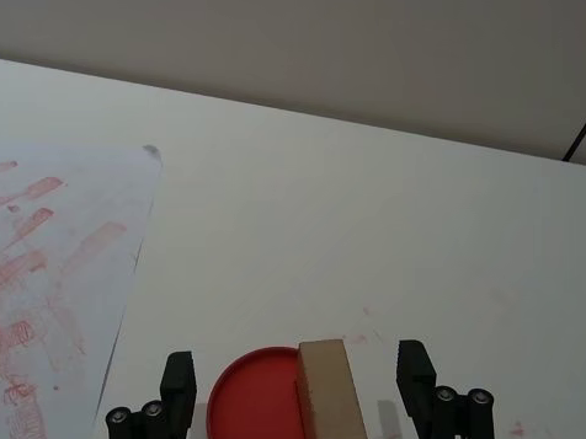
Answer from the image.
Q: Check whether pixel (432, 247) lies at a greater depth than pixel (299, 95).
A: No.
Q: Tell me the distance from the camera to pixel (57, 129).
A: The estimated depth of pixel (57, 129) from the camera is 31.9 centimetres.
Q: In terms of depth, which comes first from the camera: pixel (111, 306) or pixel (310, 106)?
A: Of pixel (111, 306) and pixel (310, 106), the camera is closer to pixel (111, 306).
Q: Looking at this photo, what's the depth of pixel (134, 252)?
A: Measured from the camera, pixel (134, 252) is 26.1 centimetres away.
Q: Say the depth of pixel (204, 376).
A: The depth of pixel (204, 376) is 21.7 centimetres.
Q: Find the distance between pixel (299, 95) and pixel (204, 376).
A: In the real scene, pixel (299, 95) and pixel (204, 376) are separated by 21.3 centimetres, point to point.
